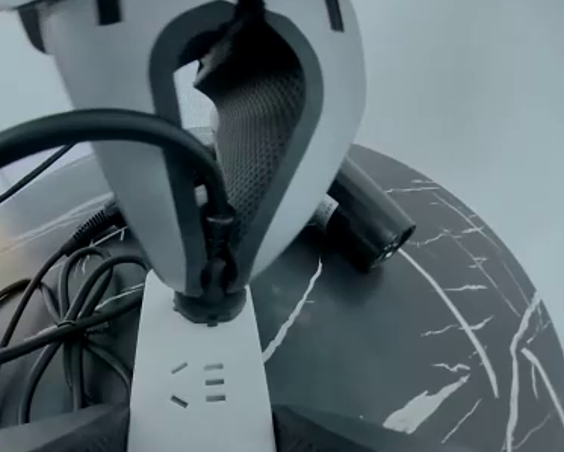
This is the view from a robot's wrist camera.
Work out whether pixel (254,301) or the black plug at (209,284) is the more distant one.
pixel (254,301)

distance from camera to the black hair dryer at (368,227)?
15.6cm

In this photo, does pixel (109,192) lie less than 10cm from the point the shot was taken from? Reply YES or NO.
NO

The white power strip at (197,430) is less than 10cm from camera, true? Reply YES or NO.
YES

